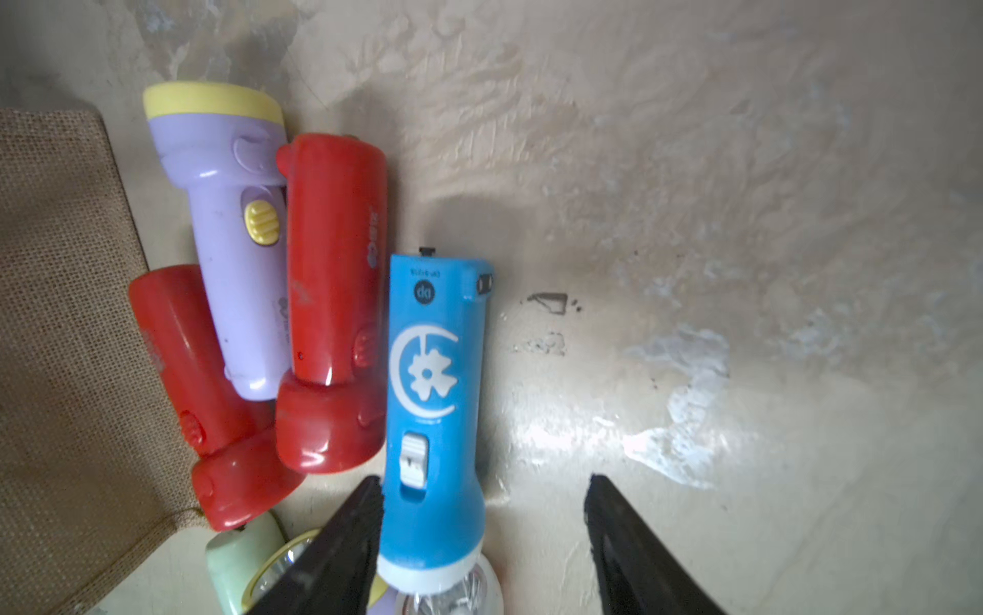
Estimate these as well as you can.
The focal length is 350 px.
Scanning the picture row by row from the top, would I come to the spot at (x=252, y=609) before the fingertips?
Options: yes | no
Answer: no
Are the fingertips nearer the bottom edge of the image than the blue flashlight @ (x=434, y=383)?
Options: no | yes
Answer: yes
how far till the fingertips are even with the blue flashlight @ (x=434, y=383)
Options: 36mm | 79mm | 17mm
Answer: 36mm
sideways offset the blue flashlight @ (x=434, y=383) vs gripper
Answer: left 19mm
